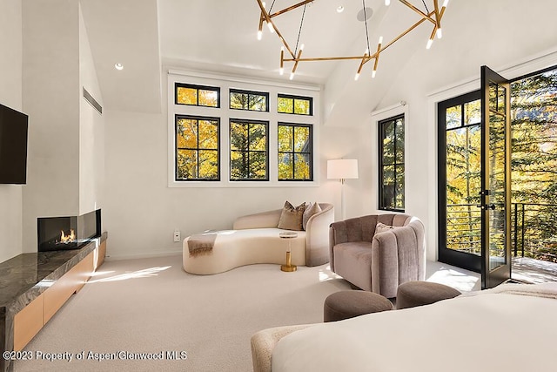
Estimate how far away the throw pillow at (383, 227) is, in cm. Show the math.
Edge pixels: (374, 233), (393, 227)
Real size ≈ 22.2 cm
Size in the image = √((393 − 374)² + (233 − 227)²) = 20 px
Focal length ≈ 300 px
Distance from the camera = focal length × real size / size in the image = 300 × 22.2 / 20 = 333.0 cm
